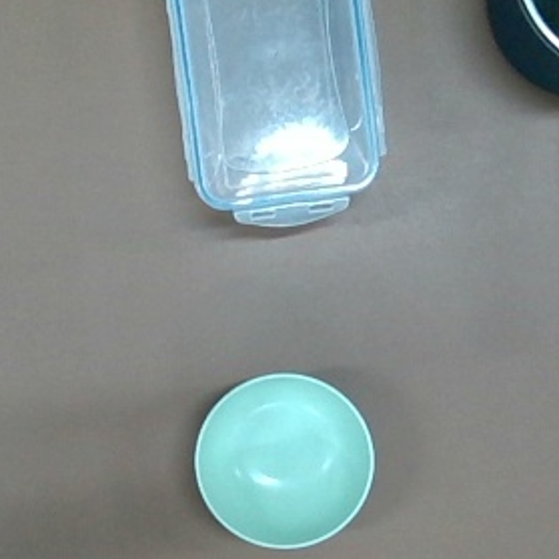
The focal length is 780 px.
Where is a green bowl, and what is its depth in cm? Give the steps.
Pixel: (283, 459)
Endpoints: (195, 461), (373, 461)
Apparent span = 373 − 195 = 178 px
Actual span ≈ 13.7 cm
Distance from the camera = focal length × actual span / apparent span = 780 × 13.7 / 178 = 60.0 cm
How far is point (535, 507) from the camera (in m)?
0.63
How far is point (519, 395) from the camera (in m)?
0.62
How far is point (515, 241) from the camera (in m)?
0.61
